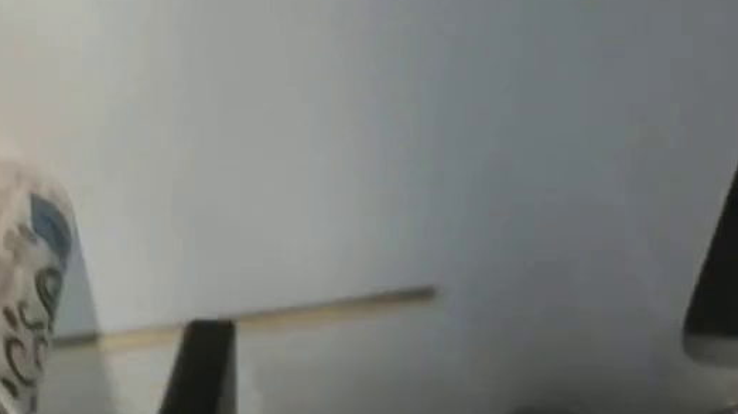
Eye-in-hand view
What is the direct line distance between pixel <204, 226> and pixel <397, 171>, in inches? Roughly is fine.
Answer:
3 inches
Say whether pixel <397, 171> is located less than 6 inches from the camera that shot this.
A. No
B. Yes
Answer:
A
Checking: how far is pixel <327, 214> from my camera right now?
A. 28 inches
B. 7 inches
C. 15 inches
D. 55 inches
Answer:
C
